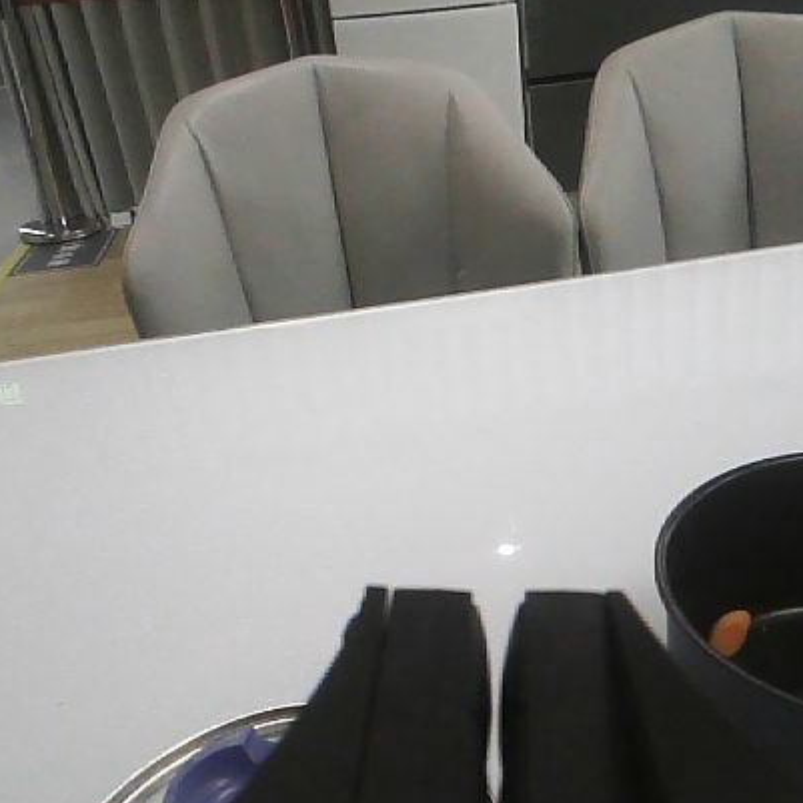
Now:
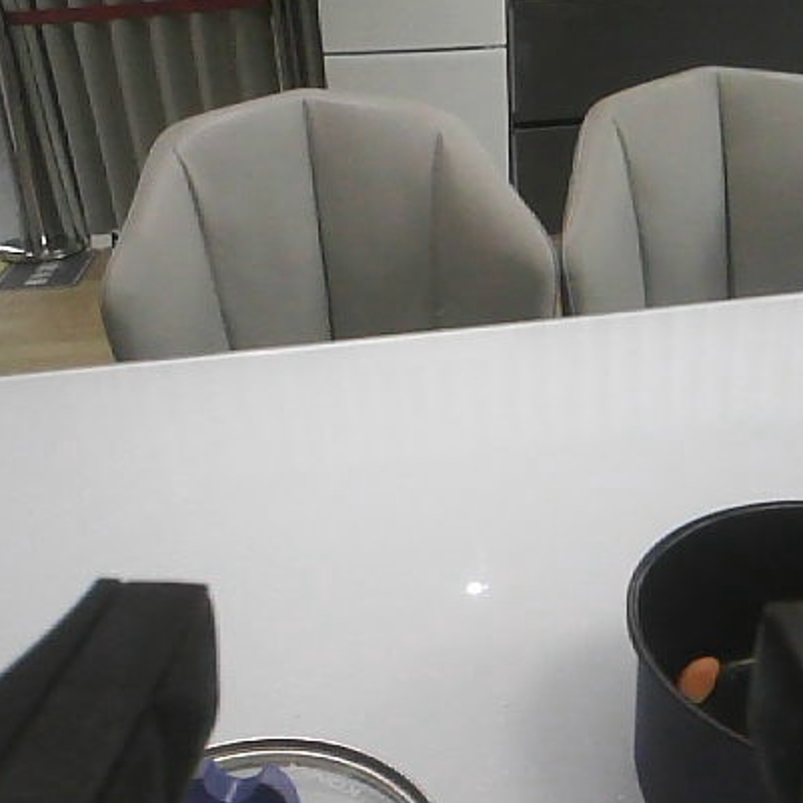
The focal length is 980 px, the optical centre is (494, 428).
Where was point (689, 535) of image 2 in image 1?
[717, 489]
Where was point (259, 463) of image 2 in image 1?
[286, 434]
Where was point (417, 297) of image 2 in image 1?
[436, 261]
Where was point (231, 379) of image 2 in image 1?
[254, 351]
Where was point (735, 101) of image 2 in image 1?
[752, 46]
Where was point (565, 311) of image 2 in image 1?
[585, 268]
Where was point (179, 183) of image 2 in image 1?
[193, 157]
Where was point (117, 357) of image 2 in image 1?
[141, 334]
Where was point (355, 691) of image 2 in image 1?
hidden
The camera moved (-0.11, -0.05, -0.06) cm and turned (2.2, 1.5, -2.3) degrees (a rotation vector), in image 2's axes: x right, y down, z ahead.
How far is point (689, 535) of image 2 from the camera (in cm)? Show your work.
In image 1: (717, 489)
Lens distortion: small
Without the rotation = (717, 489) rotated by (-2.2, -1.5, 2.3) degrees = (687, 535)
Shift in x = 687 − 689 = -2 px, too small to triangulate
Depth by eye ≈ 43.3 cm
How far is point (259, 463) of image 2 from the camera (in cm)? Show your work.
In image 1: (286, 434)
Lens distortion: small
Without the rotation = (286, 434) rotated by (-2.2, -1.5, 2.3) degrees = (258, 463)
Shift in x = 258 − 259 = -1 px, too small to triangulate
Depth by eye ≈ 68.9 cm
